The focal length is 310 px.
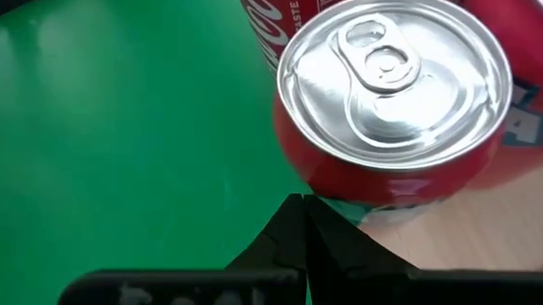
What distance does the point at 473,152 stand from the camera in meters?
0.07

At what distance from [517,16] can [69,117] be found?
1.207ft

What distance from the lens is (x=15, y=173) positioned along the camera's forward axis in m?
0.32

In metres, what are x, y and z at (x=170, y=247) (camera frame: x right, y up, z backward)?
(-0.083, -0.078, -0.253)

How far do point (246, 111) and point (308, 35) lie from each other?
0.633 ft

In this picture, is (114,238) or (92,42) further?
(92,42)

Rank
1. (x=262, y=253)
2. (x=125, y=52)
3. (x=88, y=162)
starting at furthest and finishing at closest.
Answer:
(x=125, y=52), (x=88, y=162), (x=262, y=253)

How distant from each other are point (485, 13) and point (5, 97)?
1.498 feet

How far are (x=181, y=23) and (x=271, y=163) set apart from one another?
19.0cm

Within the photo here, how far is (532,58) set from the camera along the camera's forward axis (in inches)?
3.20

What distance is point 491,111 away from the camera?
7.6 cm

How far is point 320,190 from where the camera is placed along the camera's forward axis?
90 millimetres

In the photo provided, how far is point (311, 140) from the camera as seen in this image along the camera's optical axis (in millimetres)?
80

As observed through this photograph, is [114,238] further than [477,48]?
Yes

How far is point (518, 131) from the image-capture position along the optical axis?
0.330 feet

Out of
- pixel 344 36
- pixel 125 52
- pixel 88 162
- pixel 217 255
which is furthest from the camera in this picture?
pixel 125 52

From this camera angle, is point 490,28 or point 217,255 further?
point 217,255

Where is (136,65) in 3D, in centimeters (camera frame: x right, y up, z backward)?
(-14.2, 9.2, -32.5)

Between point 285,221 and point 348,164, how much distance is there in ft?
0.07

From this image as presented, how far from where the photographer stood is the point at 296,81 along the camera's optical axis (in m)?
0.09

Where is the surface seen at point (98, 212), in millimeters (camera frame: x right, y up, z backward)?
(-157, -54, -279)

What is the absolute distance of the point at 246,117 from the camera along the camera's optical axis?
0.906ft

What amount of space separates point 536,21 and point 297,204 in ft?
0.26
